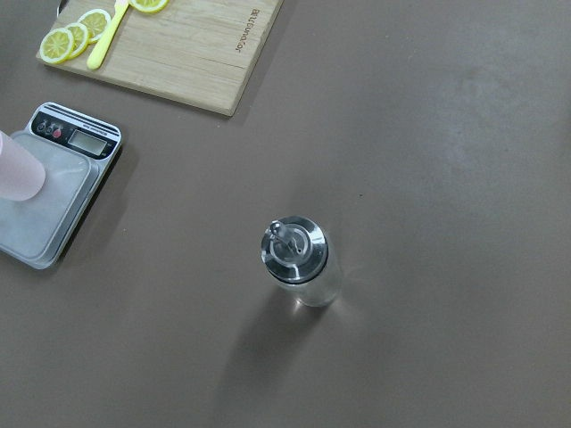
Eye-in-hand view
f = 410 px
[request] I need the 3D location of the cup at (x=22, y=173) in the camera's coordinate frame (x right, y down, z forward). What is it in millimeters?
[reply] (-309, -46, 483)
